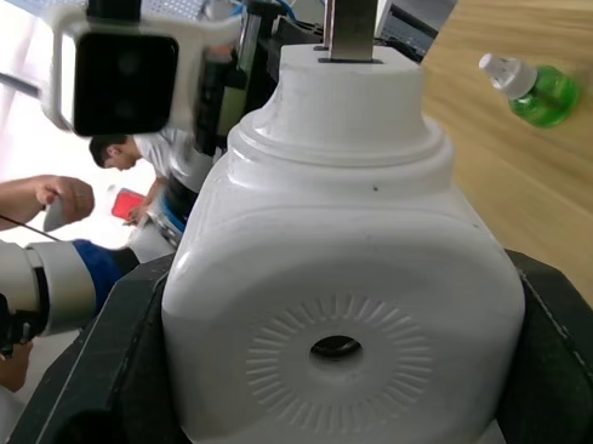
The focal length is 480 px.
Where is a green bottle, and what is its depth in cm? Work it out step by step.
Position in the image: (542, 94)
Edges: (482, 58), (570, 112)
Apparent size = √((570 - 482)² + (112 - 58)²) = 103 px
Actual size ≈ 8.0 cm
Depth = focal length × actual size / apparent size = 480 × 8.0 / 103 = 37.3 cm
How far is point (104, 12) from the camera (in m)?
0.167
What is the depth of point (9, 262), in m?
0.304
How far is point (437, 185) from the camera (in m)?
0.072
